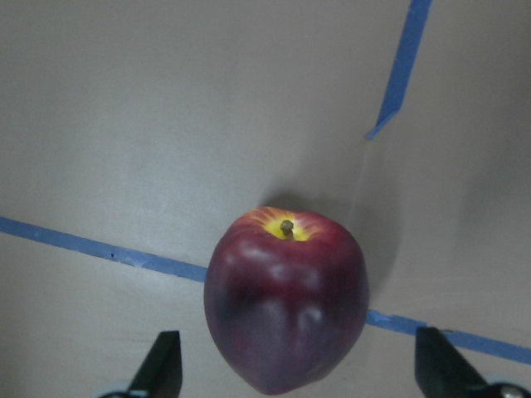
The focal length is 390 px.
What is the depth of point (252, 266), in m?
0.16
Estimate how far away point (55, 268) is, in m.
0.24
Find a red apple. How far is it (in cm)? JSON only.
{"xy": [286, 286], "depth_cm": 15.9}
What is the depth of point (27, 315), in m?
0.25
